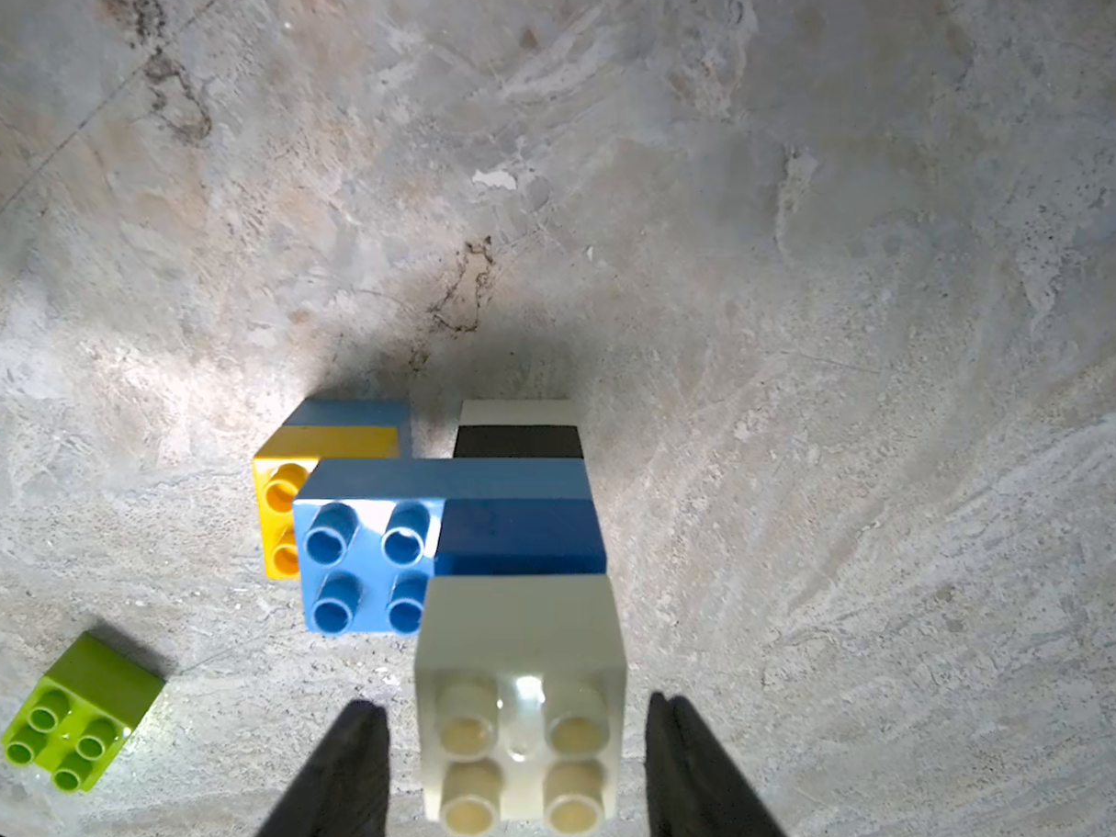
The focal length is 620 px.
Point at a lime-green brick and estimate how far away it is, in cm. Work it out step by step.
Location: (75, 722)
Opposite edges: (37, 686), (121, 745)
Size in pixels = √((121 − 37)² + (745 − 686)²) = 103 px
Real size ≈ 3.2 cm
Depth = focal length × real size ÷ size in pixels = 620 × 3.2 ÷ 103 = 19.3 cm
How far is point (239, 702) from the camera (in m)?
0.223
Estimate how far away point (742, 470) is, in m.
0.201
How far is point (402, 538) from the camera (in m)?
0.130
